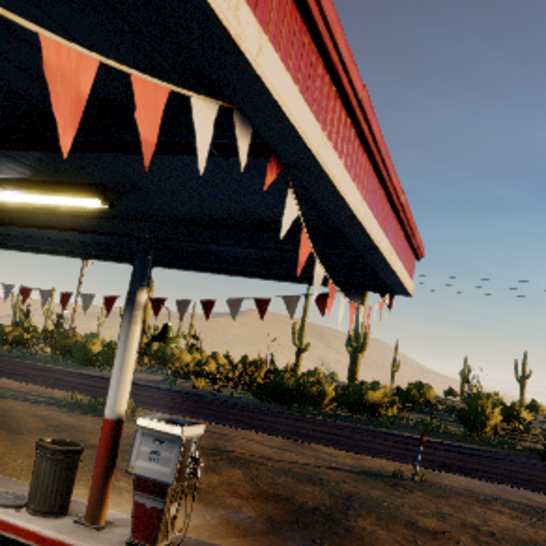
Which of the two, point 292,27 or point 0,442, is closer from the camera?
point 292,27

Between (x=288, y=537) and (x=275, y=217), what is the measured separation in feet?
17.7

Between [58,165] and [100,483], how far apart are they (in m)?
4.28

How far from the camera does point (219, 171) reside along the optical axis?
5.36 meters

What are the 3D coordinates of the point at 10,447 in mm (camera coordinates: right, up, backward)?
(-5328, -3495, -11744)

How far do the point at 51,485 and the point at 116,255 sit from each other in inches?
182

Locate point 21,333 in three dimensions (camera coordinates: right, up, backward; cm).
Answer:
(-1649, -388, -3776)

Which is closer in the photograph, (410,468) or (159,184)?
(159,184)

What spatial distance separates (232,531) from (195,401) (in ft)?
52.2

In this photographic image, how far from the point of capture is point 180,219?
7792mm

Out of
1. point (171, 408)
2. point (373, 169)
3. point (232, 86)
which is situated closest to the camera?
point (232, 86)

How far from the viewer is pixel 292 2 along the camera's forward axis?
3113 mm

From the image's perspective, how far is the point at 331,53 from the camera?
3637mm

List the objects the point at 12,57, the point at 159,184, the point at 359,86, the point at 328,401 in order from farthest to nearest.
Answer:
the point at 328,401, the point at 159,184, the point at 359,86, the point at 12,57

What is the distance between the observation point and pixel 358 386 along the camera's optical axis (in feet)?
95.5

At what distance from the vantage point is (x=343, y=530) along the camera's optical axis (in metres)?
10.1

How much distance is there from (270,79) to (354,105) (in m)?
1.60

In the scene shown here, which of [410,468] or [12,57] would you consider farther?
[410,468]

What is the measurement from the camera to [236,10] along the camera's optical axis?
7.95 feet

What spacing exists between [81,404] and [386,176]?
47.1 ft

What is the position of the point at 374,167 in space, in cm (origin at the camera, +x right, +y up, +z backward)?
(91, 98, -556)

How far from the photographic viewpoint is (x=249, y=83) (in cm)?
282

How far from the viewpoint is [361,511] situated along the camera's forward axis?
442 inches
